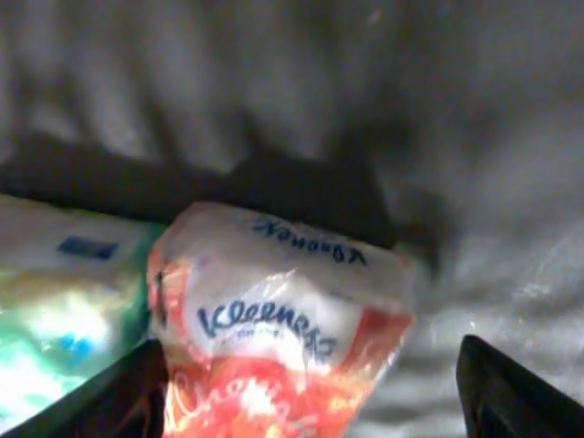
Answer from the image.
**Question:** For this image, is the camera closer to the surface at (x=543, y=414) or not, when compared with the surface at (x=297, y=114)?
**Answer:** Yes.

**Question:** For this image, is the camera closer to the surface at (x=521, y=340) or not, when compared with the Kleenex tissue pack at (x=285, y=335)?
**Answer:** No.

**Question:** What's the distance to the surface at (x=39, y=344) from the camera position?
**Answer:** Around 8.6 cm.

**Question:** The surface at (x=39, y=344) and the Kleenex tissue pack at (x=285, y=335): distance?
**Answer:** Around 5.3 cm.

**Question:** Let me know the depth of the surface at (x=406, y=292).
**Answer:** Around 8.4 cm.

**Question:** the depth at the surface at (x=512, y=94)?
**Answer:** Around 7.1 cm.

